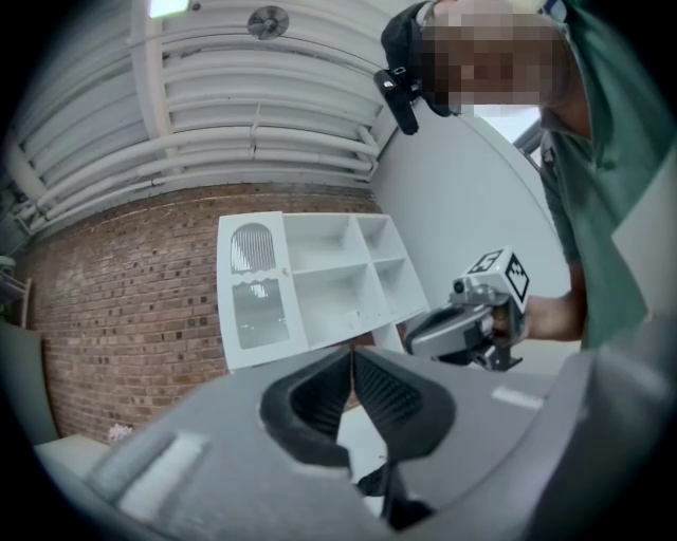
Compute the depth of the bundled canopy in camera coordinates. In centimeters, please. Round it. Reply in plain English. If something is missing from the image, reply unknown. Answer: unknown
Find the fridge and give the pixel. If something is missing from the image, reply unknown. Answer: unknown
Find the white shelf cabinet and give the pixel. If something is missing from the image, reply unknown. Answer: 318,285
